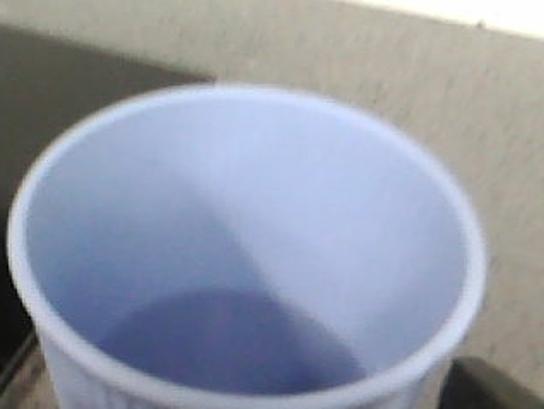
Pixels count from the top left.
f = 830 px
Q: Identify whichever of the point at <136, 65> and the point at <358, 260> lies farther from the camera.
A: the point at <136, 65>
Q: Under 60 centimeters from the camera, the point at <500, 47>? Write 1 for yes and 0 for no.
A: 1
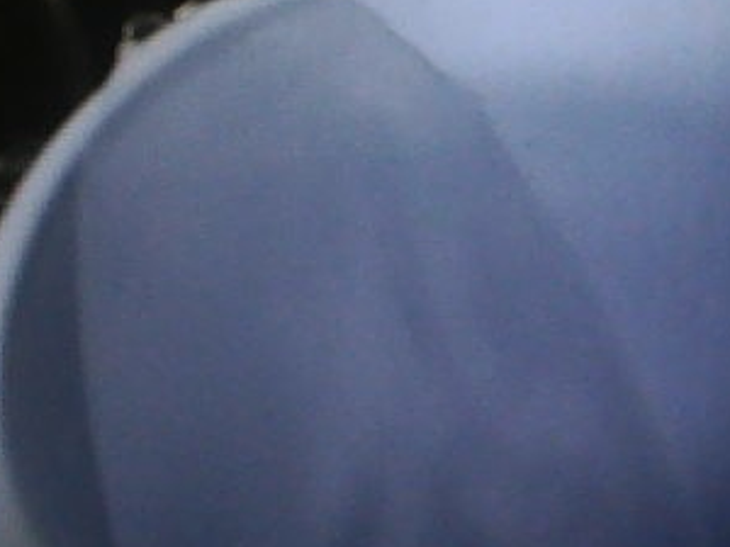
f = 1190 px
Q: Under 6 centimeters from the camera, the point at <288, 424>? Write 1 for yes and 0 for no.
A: 0
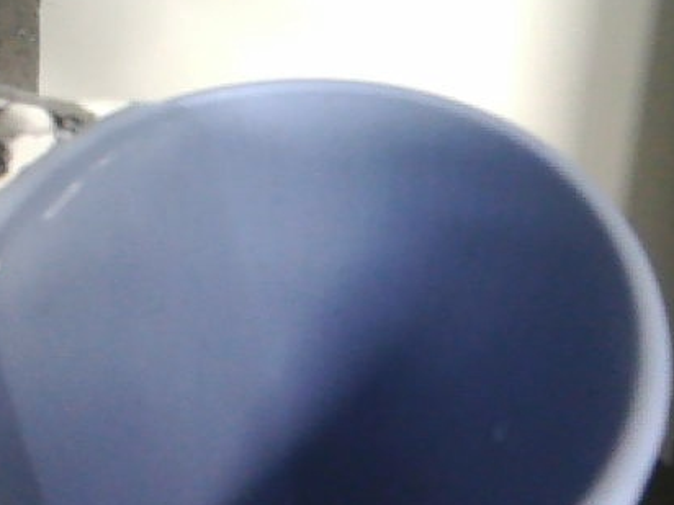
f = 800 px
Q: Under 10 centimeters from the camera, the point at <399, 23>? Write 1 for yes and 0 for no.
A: 0
